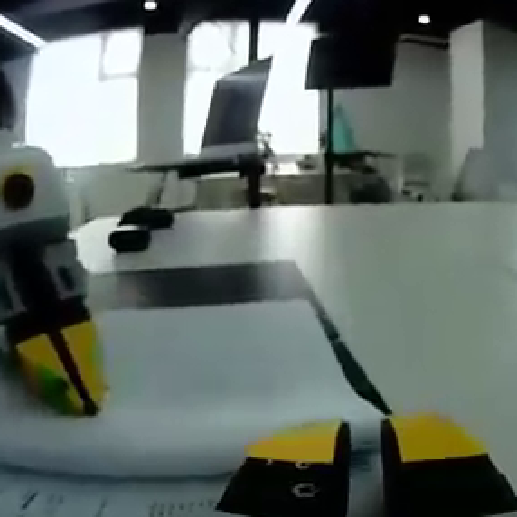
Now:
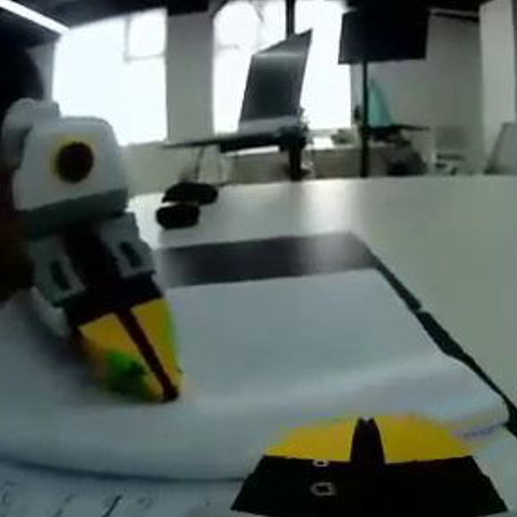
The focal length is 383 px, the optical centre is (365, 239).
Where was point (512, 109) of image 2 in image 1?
[480, 135]
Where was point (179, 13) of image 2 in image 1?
[153, 33]
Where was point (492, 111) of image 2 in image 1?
[460, 137]
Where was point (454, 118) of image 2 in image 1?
[421, 144]
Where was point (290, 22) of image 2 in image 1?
[253, 48]
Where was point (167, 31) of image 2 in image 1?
[141, 50]
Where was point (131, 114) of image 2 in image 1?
[101, 134]
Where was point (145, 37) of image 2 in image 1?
[120, 54]
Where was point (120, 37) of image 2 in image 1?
[96, 53]
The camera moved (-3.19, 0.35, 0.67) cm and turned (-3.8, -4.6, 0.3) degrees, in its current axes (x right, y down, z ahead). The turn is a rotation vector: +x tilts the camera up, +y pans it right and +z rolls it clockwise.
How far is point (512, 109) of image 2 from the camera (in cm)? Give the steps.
Match in image 1: (480, 135)
Lens distortion: too large to triangulate
Estimated depth ≈ 398.7 cm
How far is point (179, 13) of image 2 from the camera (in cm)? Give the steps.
Match in image 1: (153, 33)
Lens distortion: too large to triangulate
Estimated depth ≈ 367.6 cm
